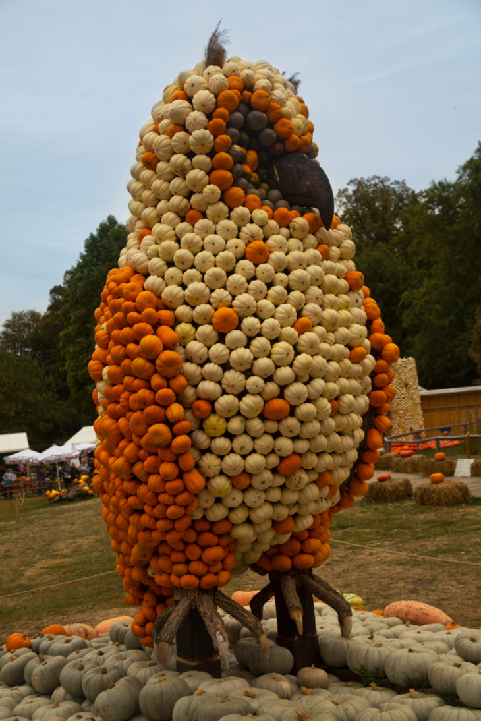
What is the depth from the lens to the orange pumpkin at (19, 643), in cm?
519.1
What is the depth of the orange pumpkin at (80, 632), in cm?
582.0
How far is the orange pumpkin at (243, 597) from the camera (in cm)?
593.0
